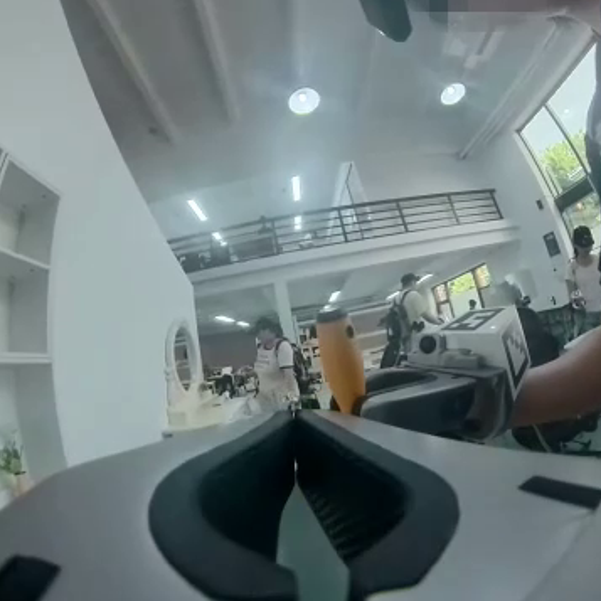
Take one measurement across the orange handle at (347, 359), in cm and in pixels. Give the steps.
Actual size ≈ 2.7 cm
Edges: (323, 364), (363, 357)
Size in pixels = √((363 - 323)² + (364 - 357)²) = 41 px
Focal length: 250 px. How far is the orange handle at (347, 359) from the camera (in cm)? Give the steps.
Depth = focal length · actual size / size in pixels = 250 · 2.7 / 41 = 16.5 cm
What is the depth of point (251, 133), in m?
4.626
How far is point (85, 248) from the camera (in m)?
1.249
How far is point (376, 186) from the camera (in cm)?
498.9
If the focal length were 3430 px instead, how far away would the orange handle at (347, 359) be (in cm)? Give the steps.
Depth = focal length · actual size / size in pixels = 3430 · 2.7 / 41 = 225.9 cm
